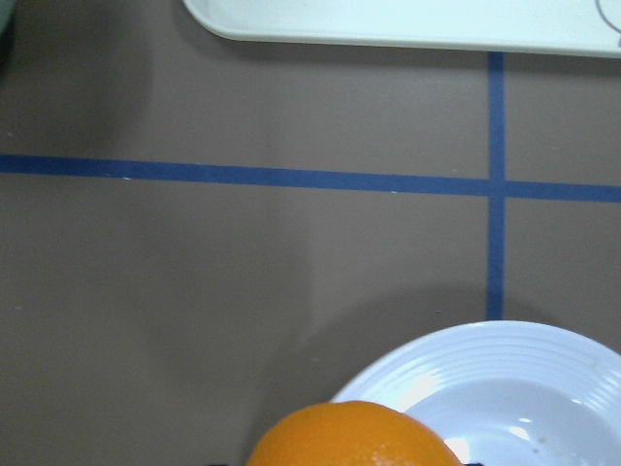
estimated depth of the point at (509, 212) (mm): 262
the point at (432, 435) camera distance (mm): 167
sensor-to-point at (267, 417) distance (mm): 243
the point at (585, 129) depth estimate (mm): 269
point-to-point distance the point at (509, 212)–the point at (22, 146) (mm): 277
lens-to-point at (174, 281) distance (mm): 247
